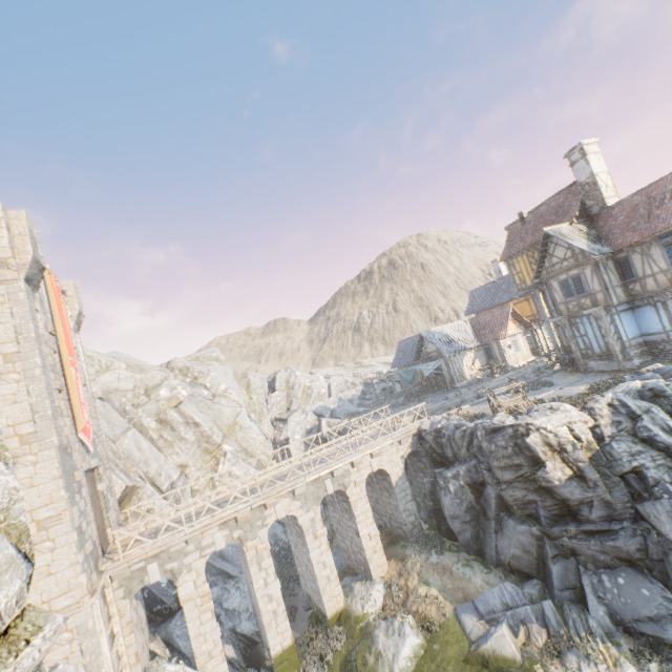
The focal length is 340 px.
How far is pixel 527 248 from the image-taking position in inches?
1033

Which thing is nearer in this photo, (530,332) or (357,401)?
(530,332)

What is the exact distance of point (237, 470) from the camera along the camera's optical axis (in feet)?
101

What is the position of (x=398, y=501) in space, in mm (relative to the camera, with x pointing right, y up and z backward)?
(3786, -10021, -20359)

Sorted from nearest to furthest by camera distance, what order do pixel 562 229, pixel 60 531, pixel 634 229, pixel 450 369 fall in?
pixel 60 531 < pixel 634 229 < pixel 562 229 < pixel 450 369

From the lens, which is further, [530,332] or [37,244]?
[530,332]

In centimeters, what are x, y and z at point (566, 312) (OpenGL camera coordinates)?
(1589, 163, -2317)

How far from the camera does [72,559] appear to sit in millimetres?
11734

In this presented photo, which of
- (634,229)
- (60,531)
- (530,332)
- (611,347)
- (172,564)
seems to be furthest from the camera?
(530,332)

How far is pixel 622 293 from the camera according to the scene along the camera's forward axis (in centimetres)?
2023

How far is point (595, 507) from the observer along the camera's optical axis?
13.9 metres

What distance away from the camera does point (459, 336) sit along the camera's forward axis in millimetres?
36156

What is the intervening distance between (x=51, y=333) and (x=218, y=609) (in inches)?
683

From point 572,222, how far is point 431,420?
1643cm

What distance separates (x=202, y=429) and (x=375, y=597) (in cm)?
2053

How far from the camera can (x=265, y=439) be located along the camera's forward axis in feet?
117

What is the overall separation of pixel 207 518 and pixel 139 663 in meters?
5.52

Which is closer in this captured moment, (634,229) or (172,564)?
(172,564)

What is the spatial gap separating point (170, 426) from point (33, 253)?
67.8 feet

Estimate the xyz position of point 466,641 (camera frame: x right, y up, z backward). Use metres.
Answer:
(5.39, -12.57, -13.84)

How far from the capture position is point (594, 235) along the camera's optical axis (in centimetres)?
2159

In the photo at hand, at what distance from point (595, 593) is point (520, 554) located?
111 inches

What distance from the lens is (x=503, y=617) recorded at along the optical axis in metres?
14.0
